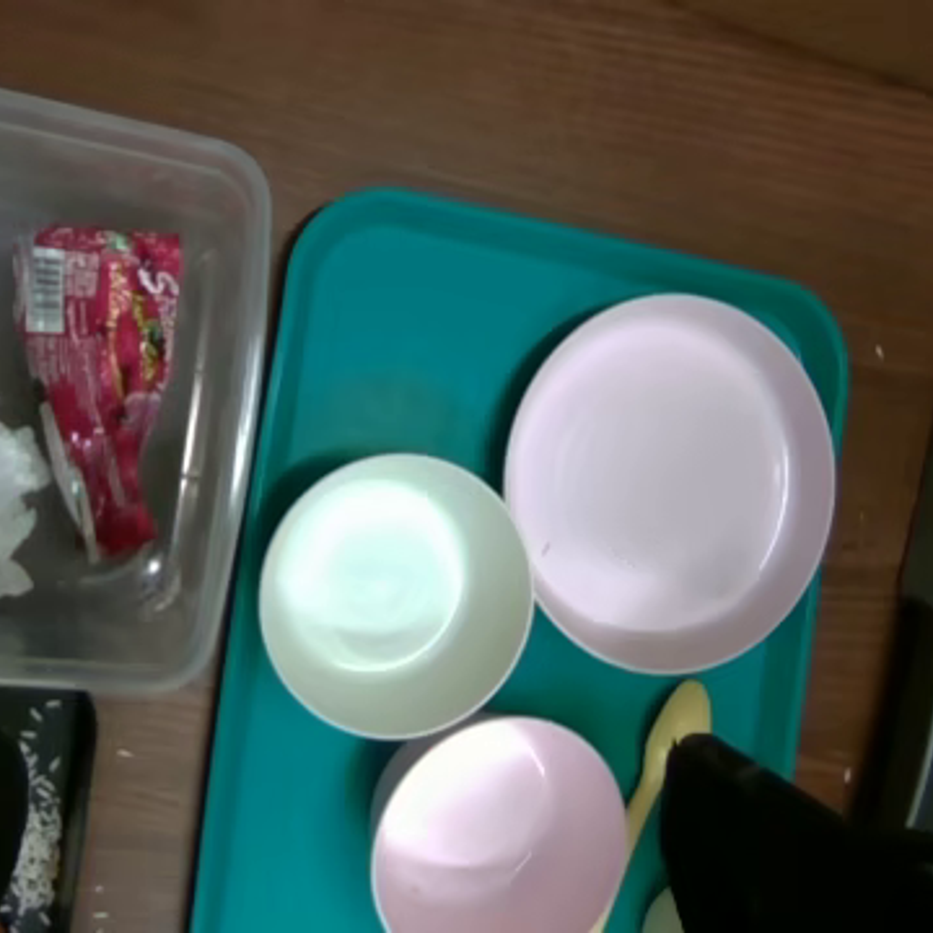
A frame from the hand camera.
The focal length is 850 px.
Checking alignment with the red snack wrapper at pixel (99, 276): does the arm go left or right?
Pretty sure it's left.

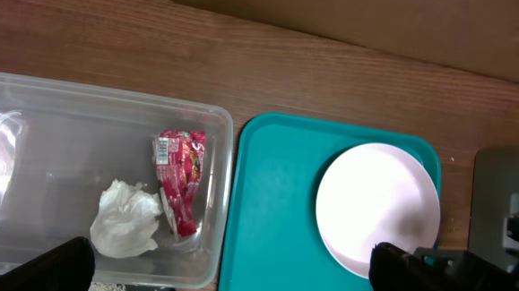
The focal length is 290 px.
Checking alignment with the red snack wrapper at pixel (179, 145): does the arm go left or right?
Pretty sure it's left.

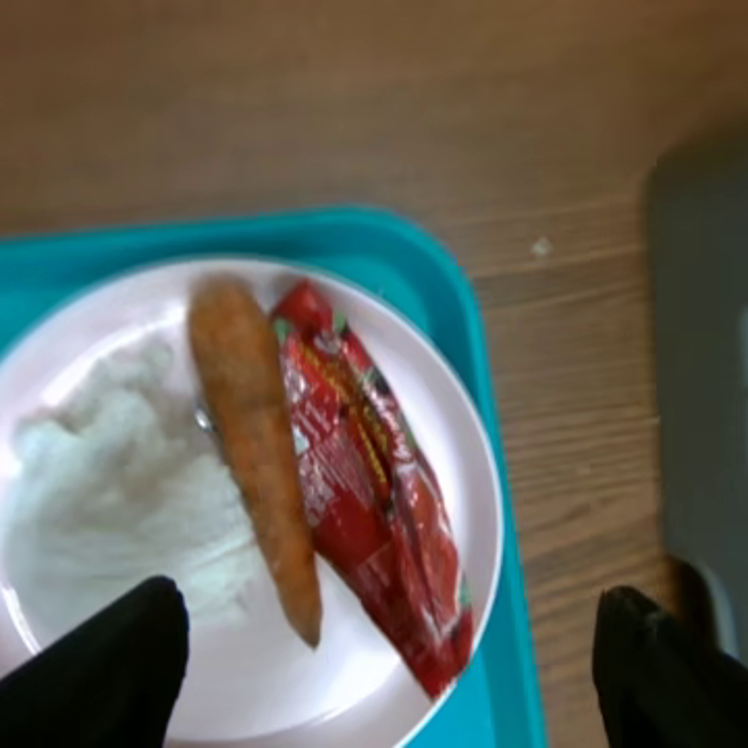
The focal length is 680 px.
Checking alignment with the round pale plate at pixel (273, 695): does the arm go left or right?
Pretty sure it's left.

